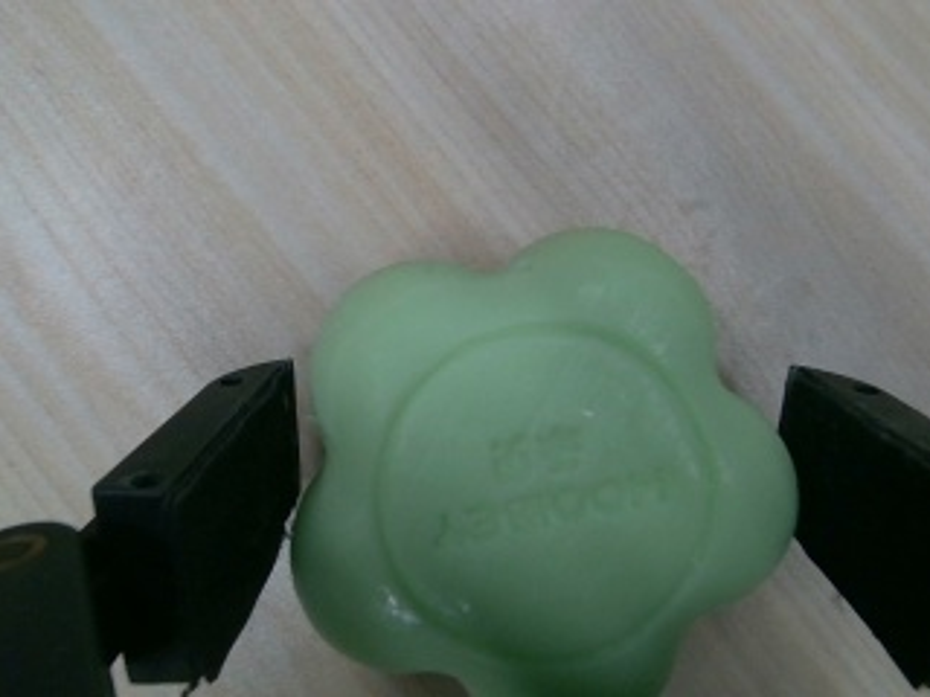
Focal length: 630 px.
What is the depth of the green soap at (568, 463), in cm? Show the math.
Actual span: about 5.6 cm
Edge pixels: (326, 463), (789, 463)
Span in the image = 789 - 326 = 463 px
Distance from the camera = focal length * actual span / span in the image = 630 * 5.6 / 463 = 7.6 cm
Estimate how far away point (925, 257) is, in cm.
11.0
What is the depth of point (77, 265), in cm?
10.5
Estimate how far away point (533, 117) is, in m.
0.11
